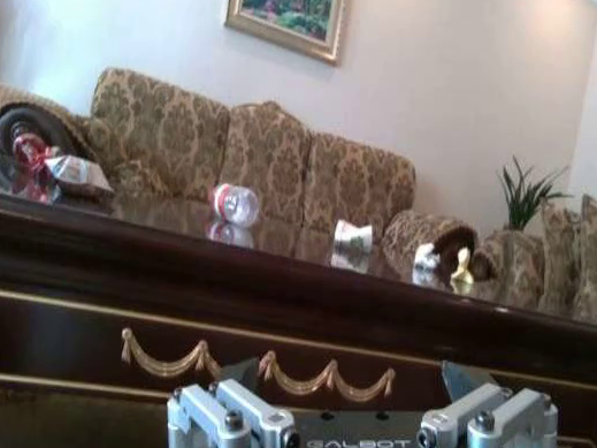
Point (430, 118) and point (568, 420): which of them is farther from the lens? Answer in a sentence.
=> That's point (430, 118).
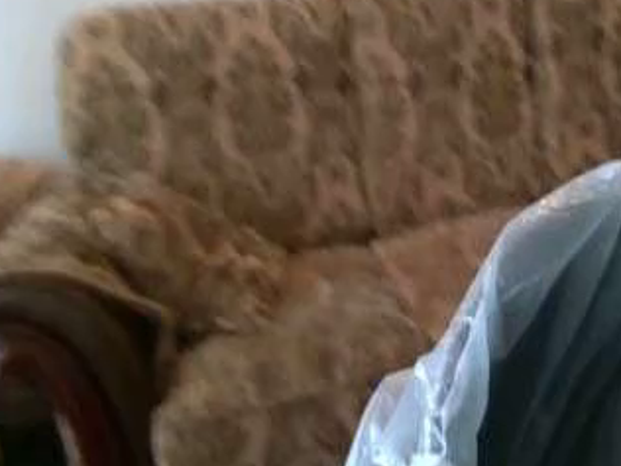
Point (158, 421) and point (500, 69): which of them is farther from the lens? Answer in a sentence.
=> That's point (500, 69).
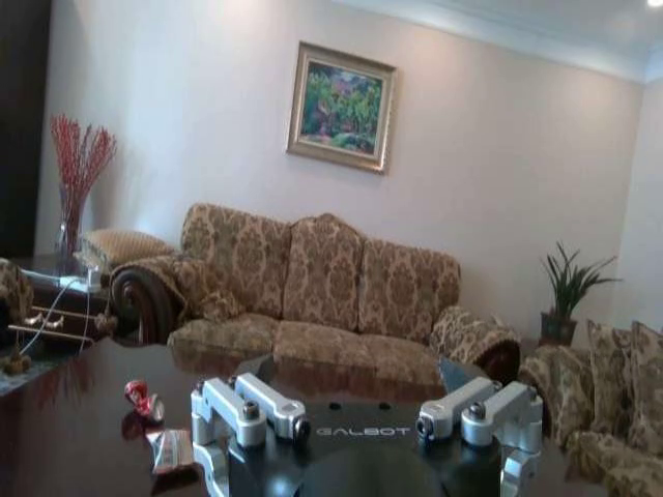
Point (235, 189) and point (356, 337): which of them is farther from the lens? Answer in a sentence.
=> That's point (235, 189).
